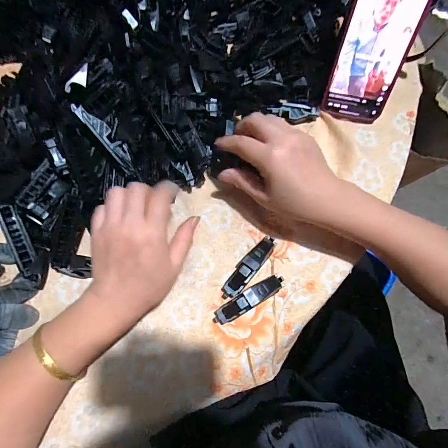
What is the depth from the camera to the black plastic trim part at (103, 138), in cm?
28.8
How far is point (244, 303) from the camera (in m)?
0.29
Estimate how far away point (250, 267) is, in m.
0.30
